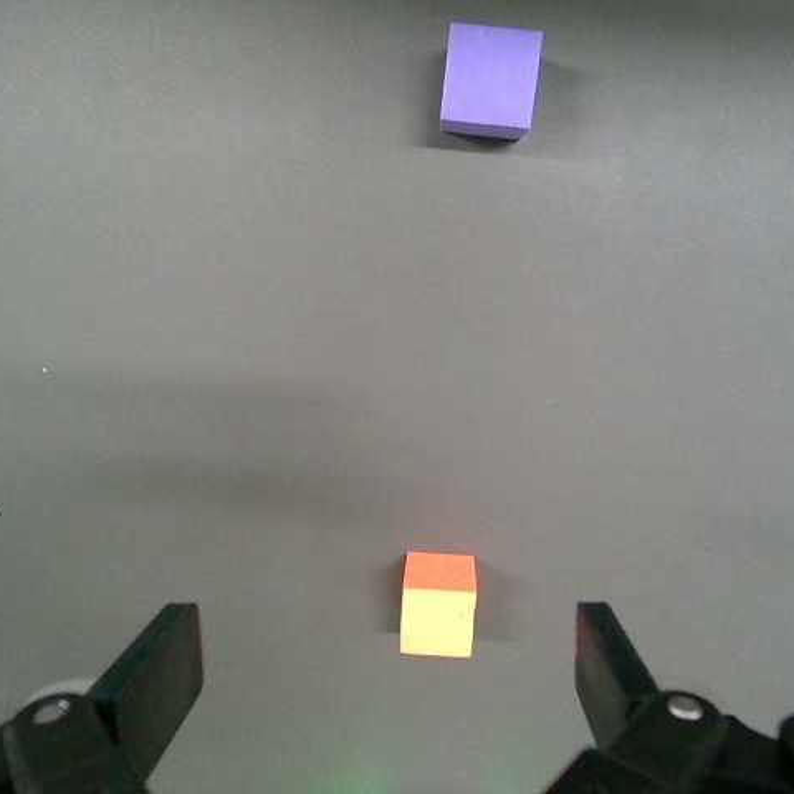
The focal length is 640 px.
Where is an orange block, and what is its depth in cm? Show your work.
Position in the image: (437, 579)
Edges: (435, 655), (442, 555)
Size in the image = √((442 − 435)² + (655 − 555)²) = 100 px
Actual size ≈ 8.2 cm
Depth = focal length × actual size ÷ size in the image = 640 × 8.2 ÷ 100 = 52.5 cm
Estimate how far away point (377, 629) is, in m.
0.587
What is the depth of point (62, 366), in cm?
53.6
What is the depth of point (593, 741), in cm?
60.9
